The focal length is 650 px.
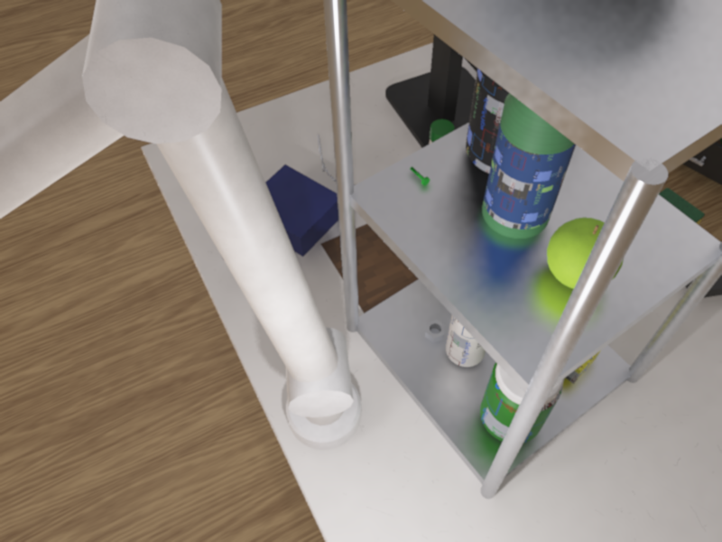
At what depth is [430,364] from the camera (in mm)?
877

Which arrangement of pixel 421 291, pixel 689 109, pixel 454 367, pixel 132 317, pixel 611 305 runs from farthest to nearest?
pixel 132 317 → pixel 421 291 → pixel 454 367 → pixel 611 305 → pixel 689 109

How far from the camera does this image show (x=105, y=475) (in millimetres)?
1579

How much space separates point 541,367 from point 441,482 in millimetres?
352

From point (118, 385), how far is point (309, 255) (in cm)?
95.8

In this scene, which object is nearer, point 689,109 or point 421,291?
point 689,109

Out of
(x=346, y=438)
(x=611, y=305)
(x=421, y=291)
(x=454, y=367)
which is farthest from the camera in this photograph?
(x=421, y=291)

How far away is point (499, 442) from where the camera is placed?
0.815 m

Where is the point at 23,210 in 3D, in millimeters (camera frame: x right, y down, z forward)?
(-1065, -190, 2057)

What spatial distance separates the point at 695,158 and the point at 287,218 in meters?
1.603

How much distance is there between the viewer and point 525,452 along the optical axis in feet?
2.650

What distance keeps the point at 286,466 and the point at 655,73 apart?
4.568 feet

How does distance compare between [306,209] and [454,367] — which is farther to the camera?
[306,209]

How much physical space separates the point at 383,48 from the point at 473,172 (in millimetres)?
1931

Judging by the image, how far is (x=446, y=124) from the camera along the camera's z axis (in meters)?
0.832

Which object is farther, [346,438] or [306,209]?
[306,209]

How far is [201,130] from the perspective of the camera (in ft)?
1.252

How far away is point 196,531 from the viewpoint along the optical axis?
4.930 ft

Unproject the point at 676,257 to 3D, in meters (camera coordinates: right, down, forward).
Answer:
(0.307, -0.013, 0.634)

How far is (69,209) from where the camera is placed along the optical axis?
81.03 inches

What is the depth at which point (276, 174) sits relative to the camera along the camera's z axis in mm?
1036

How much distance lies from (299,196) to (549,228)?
460mm

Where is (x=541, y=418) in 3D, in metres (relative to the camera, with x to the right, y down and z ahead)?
(0.207, 0.169, 0.747)
